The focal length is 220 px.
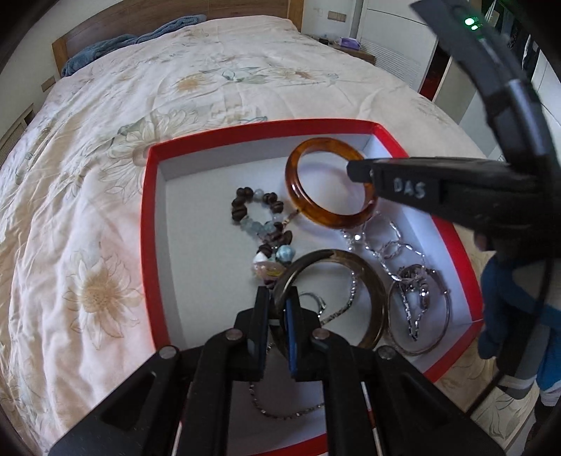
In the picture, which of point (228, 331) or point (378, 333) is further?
point (378, 333)

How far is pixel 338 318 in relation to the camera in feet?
0.408

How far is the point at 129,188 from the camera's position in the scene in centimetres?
16.3

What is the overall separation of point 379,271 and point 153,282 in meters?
0.144

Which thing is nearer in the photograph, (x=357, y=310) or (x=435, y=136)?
(x=357, y=310)

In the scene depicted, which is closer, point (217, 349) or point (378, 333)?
point (217, 349)

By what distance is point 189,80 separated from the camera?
29.2cm

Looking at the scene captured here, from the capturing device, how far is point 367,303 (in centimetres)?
13.0

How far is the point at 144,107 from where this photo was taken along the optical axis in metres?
0.247

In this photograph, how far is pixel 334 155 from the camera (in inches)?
7.48

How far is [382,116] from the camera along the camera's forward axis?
0.750 feet

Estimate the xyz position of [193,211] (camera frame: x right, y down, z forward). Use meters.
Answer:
(-0.061, -0.018, 0.147)

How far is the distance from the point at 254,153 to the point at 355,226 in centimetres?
9.8

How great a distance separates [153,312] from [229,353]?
46mm

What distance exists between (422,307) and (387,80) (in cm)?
49.5

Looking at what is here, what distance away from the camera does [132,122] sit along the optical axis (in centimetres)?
22.3

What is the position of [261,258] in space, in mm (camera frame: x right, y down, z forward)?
(-10, 13, 129)
